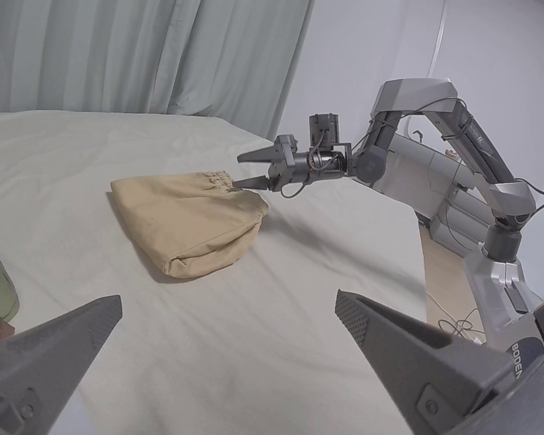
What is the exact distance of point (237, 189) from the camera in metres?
0.487

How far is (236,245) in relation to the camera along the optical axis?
15.18 inches

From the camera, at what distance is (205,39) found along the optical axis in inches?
43.58

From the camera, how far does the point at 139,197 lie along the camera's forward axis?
14.36 inches

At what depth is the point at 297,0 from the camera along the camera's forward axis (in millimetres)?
1479

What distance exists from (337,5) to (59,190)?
2.526m

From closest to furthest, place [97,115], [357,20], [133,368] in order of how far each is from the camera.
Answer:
[133,368]
[97,115]
[357,20]

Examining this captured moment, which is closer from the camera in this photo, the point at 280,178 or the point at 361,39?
the point at 280,178

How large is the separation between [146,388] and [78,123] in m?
0.943

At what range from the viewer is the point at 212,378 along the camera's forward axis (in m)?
0.218

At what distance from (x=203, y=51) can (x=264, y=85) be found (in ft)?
2.386

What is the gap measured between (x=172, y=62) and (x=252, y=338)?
1368mm

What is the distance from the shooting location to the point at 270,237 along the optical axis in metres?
0.483

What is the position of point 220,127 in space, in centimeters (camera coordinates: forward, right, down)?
(130.8, -30.4, -54.7)

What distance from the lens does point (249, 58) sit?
1484 millimetres

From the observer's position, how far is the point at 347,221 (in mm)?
689

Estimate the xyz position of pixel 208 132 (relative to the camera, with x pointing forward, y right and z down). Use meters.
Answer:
(1.100, -0.320, -0.437)

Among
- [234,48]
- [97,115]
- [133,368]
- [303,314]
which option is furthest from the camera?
[234,48]

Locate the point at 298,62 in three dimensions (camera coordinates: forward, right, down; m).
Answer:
(1.925, 0.314, -1.459)

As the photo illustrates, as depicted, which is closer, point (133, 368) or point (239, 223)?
point (133, 368)

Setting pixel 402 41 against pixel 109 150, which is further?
pixel 402 41

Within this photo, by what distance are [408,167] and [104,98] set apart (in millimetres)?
2822

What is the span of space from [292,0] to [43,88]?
1.951 metres
